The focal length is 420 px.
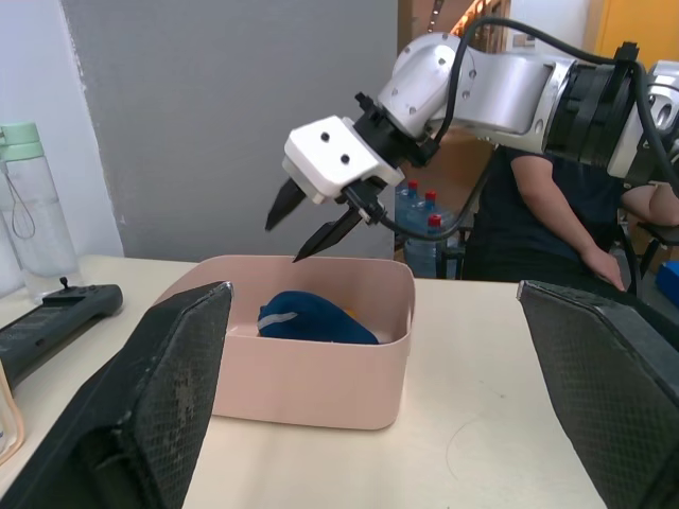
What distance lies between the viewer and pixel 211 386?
0.09m

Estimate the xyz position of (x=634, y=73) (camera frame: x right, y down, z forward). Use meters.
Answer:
(0.178, -0.107, 0.243)

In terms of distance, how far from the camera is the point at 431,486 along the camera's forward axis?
30.5cm

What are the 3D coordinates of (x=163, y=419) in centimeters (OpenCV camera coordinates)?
(-2.6, 2.5, 6.3)

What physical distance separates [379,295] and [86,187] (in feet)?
2.04

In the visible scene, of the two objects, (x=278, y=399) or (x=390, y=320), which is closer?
(x=278, y=399)

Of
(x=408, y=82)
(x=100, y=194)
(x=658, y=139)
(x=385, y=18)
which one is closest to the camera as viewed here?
(x=658, y=139)

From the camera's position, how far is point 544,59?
0.897 ft

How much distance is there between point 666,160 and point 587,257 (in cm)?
98.3

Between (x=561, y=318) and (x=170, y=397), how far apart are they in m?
0.07

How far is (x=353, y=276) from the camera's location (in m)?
0.46

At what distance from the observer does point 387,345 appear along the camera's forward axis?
0.974 ft

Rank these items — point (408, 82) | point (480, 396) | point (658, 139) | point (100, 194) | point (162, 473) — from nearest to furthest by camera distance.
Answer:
point (162, 473), point (658, 139), point (408, 82), point (480, 396), point (100, 194)

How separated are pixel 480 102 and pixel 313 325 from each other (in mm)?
239

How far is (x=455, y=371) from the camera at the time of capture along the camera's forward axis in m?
0.42

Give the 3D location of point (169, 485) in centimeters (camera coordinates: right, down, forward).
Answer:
(-2.6, 3.6, 6.4)

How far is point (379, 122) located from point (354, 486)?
272 mm

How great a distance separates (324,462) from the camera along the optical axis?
0.33 meters

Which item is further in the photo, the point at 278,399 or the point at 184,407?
the point at 278,399

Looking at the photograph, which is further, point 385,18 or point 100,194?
point 100,194

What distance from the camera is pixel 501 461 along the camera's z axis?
32.1 centimetres

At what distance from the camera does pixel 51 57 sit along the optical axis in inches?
26.96

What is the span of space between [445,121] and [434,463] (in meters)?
0.26
